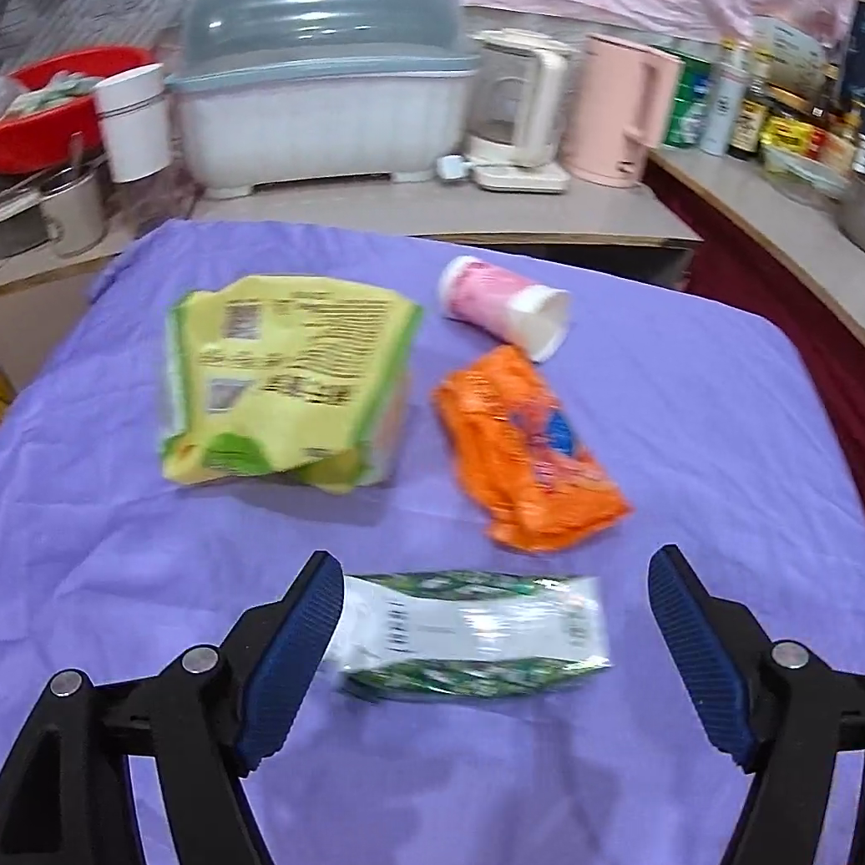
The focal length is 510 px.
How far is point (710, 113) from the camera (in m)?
0.783
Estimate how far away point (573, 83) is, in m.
0.714
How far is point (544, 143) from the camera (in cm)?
63.1
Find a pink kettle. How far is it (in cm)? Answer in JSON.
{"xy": [627, 83], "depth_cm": 62.6}
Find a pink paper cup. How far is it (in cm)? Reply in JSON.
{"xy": [525, 312], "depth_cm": 33.5}
